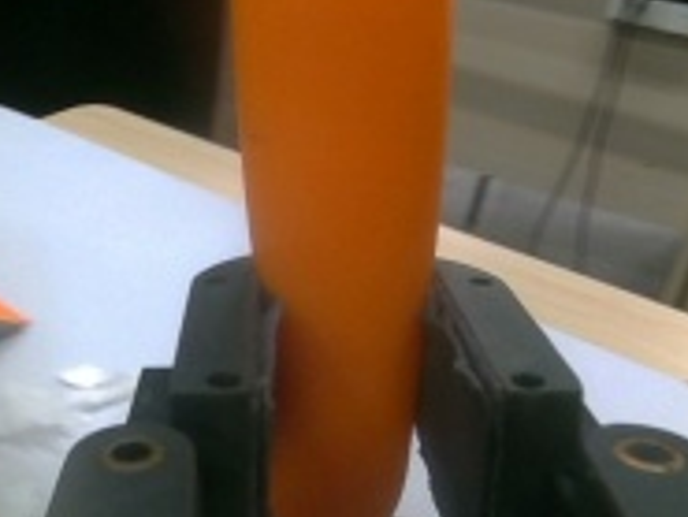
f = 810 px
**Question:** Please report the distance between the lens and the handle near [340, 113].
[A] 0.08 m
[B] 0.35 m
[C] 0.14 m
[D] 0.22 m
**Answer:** A

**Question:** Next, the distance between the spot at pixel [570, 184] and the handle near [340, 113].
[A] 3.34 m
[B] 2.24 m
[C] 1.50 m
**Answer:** C

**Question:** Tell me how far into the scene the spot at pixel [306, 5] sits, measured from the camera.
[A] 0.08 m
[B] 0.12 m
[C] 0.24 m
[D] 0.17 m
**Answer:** A

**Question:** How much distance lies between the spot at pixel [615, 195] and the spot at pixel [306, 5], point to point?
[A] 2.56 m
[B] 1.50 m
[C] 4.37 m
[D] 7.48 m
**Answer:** B

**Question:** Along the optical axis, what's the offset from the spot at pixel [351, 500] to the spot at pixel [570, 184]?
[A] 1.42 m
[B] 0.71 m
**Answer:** A

